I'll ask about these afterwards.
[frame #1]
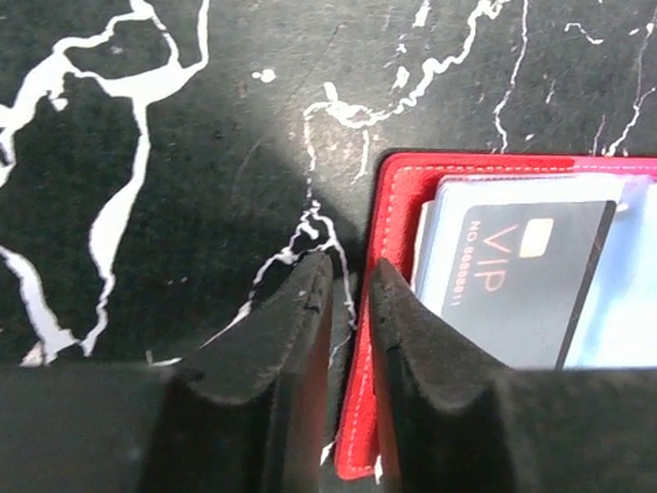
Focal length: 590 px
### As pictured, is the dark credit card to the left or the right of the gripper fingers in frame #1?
right

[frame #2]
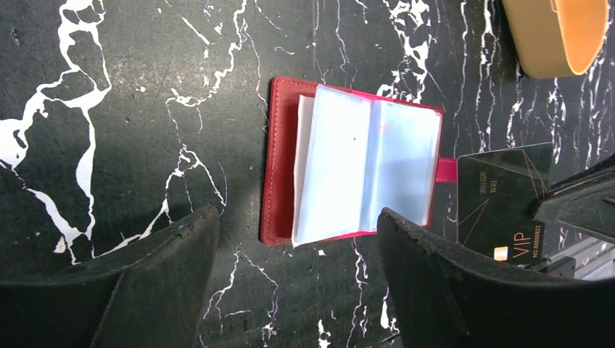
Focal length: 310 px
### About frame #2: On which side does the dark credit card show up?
right

